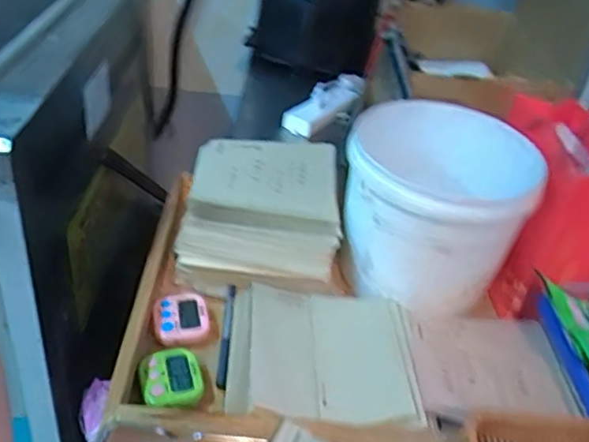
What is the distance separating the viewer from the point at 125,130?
146.5 centimetres

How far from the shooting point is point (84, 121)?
1.04m

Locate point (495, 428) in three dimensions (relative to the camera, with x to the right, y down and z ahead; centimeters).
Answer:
(17.0, 17.6, 51.4)

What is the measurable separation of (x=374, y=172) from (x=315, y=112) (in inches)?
19.25

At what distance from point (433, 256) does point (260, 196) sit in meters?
0.24

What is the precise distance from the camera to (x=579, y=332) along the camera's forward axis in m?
0.63

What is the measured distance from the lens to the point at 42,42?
3.496 feet

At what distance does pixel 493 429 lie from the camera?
51.4 cm

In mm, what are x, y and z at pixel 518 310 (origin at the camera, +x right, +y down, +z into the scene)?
(266, 106, 722)

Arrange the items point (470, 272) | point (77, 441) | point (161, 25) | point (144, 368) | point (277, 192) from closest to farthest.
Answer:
1. point (144, 368)
2. point (470, 272)
3. point (277, 192)
4. point (77, 441)
5. point (161, 25)

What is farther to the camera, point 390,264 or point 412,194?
point 390,264

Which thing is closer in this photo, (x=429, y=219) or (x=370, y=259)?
(x=429, y=219)

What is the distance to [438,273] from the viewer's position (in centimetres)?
67.5

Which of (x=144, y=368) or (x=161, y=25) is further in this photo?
(x=161, y=25)

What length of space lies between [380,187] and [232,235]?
0.17 metres

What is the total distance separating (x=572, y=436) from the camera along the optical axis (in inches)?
20.40

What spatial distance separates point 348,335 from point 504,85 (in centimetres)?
43.2

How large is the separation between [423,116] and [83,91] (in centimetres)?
60.0

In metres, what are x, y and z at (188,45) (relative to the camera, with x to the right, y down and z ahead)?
(-0.307, -0.506, 1.729)

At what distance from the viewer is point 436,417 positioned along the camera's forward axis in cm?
56.6

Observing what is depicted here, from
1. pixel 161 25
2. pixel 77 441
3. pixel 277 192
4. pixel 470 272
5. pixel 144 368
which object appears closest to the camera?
pixel 144 368

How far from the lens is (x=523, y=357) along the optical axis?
705 mm

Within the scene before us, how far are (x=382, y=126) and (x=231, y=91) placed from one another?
3.219 ft
